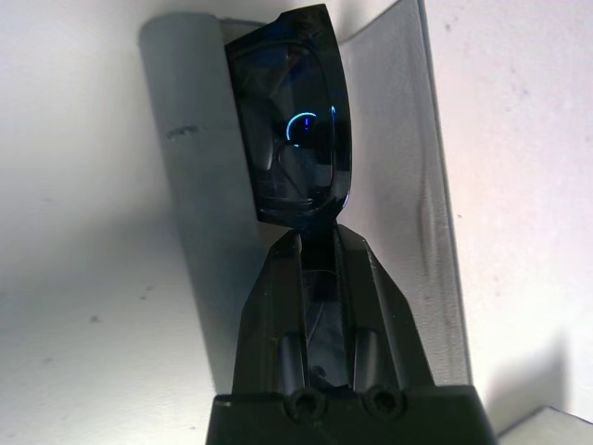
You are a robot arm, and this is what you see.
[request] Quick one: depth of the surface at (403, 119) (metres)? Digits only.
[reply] 0.160
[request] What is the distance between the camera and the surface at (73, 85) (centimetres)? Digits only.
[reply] 10.9
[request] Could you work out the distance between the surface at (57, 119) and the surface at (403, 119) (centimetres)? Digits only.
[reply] 13.1
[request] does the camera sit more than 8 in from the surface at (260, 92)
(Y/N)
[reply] N
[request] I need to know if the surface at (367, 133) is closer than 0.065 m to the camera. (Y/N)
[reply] N
